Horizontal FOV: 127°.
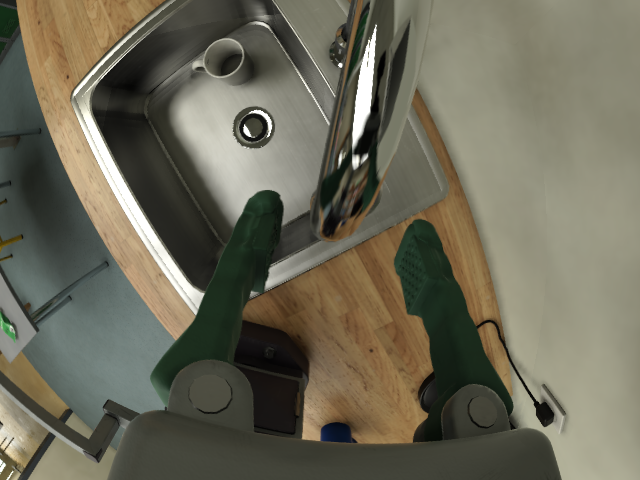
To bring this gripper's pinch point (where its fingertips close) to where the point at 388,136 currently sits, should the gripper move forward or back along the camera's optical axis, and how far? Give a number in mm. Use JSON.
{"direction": "back", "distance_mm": 57}

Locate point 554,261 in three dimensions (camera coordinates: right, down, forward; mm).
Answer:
(258, 24, 244)

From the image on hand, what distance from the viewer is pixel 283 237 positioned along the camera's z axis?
1.855 feet

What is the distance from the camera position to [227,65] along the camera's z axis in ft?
1.66

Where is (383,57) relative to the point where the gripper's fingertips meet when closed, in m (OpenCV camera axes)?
(0.006, -0.044, -0.073)

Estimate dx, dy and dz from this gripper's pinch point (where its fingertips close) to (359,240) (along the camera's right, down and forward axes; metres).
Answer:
(0.052, 0.004, 0.317)

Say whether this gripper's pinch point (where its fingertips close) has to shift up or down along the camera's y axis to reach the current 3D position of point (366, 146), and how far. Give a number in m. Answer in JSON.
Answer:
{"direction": "up", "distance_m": 0.024}

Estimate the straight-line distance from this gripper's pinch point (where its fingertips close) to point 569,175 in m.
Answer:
0.20

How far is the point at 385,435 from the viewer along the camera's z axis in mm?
632

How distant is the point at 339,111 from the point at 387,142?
1.7 centimetres

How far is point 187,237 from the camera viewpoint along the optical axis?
532 millimetres

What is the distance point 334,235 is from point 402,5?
3.67 inches

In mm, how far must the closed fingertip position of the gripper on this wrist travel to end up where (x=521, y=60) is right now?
199

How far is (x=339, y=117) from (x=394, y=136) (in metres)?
0.02

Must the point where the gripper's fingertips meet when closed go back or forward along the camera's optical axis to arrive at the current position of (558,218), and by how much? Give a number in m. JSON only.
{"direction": "forward", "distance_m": 0.075}

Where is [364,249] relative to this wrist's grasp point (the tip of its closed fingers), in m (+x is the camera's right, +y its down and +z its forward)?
(0.061, 0.018, 0.327)

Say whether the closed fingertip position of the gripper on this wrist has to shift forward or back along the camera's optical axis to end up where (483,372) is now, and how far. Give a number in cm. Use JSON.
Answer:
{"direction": "back", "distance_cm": 6.7}

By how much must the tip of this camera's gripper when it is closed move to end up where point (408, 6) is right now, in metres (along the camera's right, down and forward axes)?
(0.013, -0.058, -0.080)

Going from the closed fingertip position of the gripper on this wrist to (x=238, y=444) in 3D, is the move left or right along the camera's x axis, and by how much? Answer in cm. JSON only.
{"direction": "left", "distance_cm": 2.3}

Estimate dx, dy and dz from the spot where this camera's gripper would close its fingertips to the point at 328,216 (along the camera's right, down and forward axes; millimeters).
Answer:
(-7, -6, -24)
